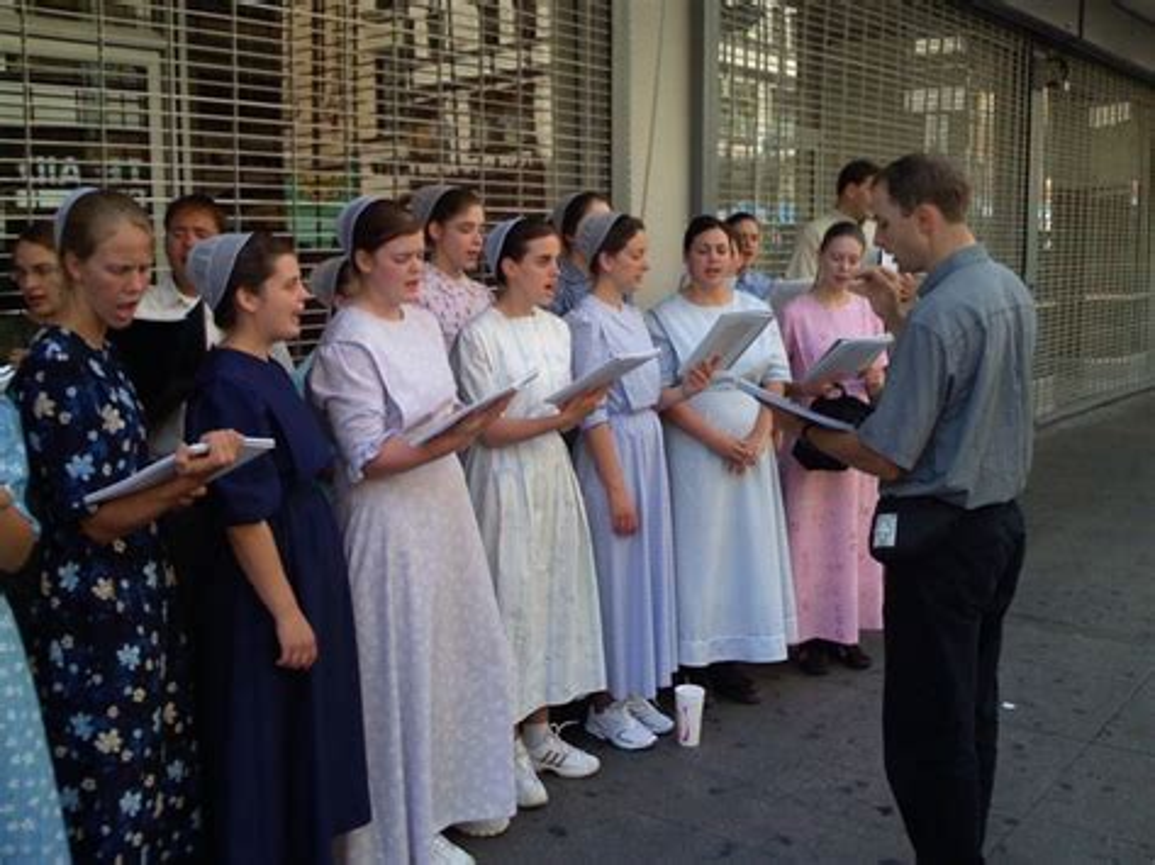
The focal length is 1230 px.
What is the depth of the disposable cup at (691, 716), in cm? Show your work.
Endpoints: (689, 683), (689, 748)
Actual span: about 20.8 cm
Apparent span = 748 - 683 = 65 px
Depth = focal length * actual span / apparent span = 1230 * 20.8 / 65 = 393.6 cm
